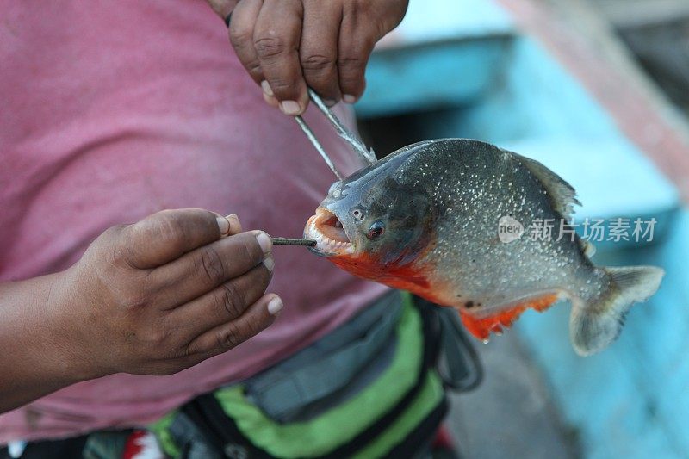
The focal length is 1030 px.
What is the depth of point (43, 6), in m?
0.661
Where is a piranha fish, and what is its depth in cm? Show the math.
Pixel: (464, 242)
Edge pixels: (330, 190), (648, 296)
Span in the image = √((648 − 330)² + (296 − 190)²) = 335 px
Real span ≈ 21.0 cm
Depth = focal length × real span ÷ span in the image = 1030 × 21.0 ÷ 335 = 64.6 cm
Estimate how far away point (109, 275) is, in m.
0.557
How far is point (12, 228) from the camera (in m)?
0.660
